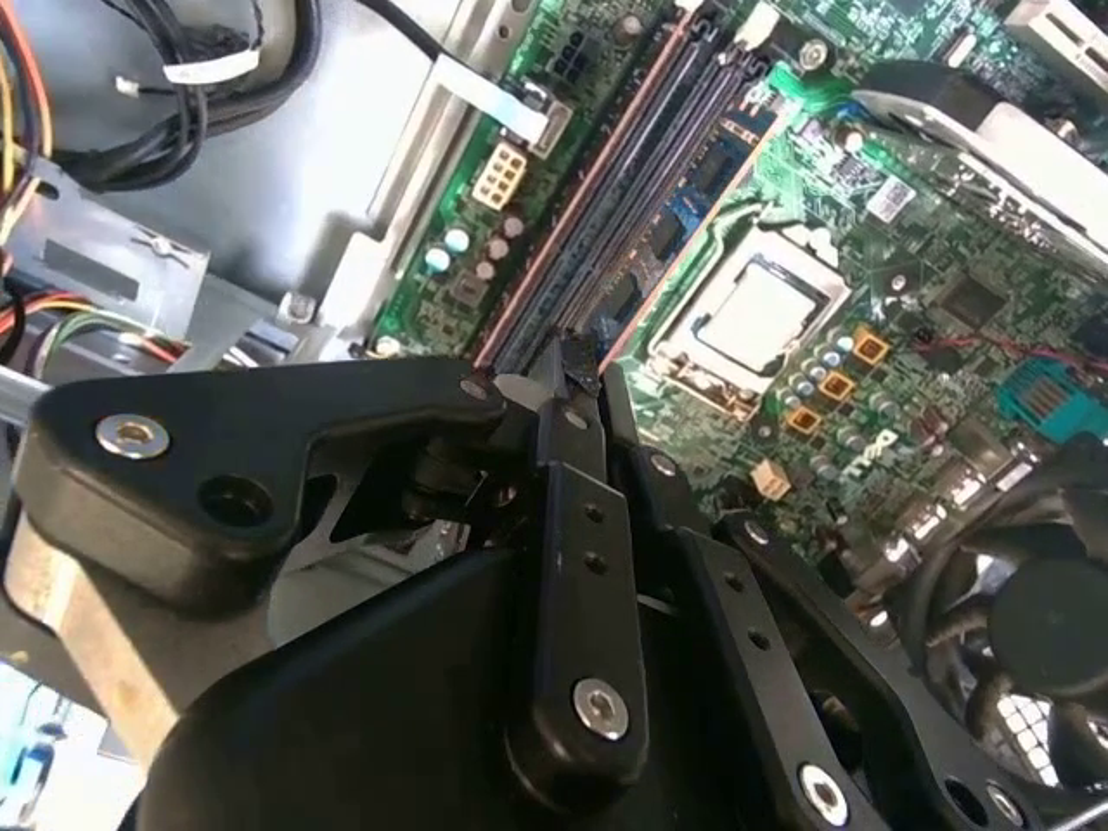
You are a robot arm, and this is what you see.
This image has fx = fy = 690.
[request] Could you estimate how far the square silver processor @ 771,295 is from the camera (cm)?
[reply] roughly 24.4 cm
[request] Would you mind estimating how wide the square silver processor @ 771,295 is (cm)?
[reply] roughly 6.2 cm
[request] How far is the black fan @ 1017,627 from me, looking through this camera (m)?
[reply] roughly 0.213 m
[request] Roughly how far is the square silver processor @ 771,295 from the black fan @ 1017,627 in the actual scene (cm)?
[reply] roughly 13.3 cm
